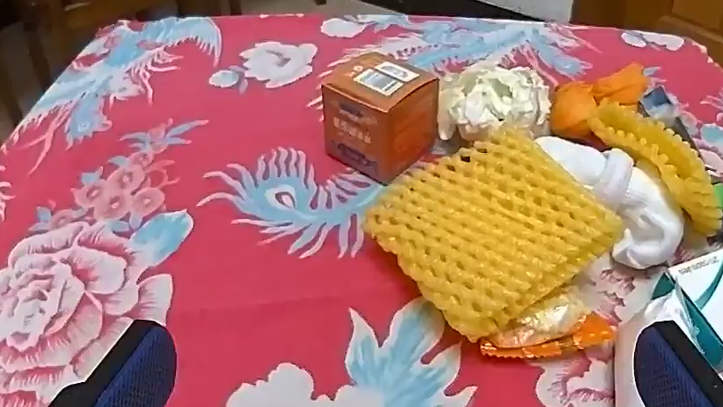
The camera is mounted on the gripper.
Prompt: Give a pixel on the crumpled cream paper ball, and its distance along the optical axis in centimetres.
Response: x=494, y=96, 29 centimeters

Prompt: Give the pixel coordinates of an orange foil wrapper.
Response: x=534, y=341

